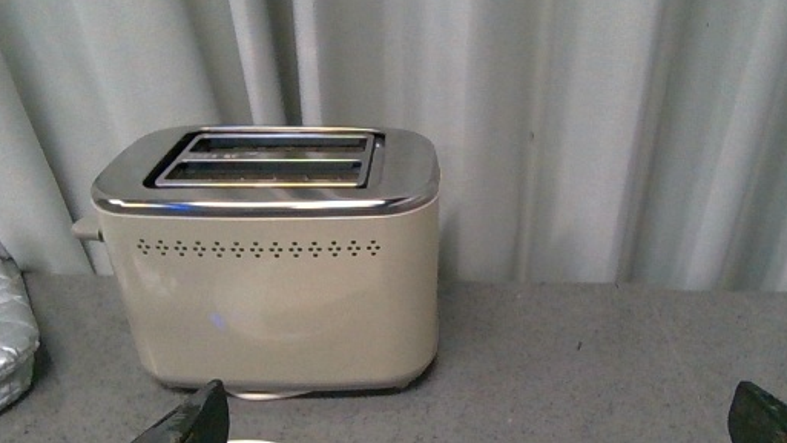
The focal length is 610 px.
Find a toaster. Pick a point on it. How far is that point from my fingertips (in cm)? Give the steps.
Where the fingertips would meet: at (464, 397), depth ≈ 10.0 cm
Toaster: at (273, 252), depth ≈ 42.4 cm
Forward = object depth − fingertip depth = 42.4 − 10.0 = 32.4 cm
Right of the fingertips ≈ -10.7 cm
Down from the fingertips ≈ -2.8 cm
Total distance = √(forward² + right² + down²) = √(32.4² + (-10.7)² + (-2.8)²) = 34.2 cm
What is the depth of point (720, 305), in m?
0.628
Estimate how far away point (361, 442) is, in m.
0.469
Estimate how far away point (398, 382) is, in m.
0.498
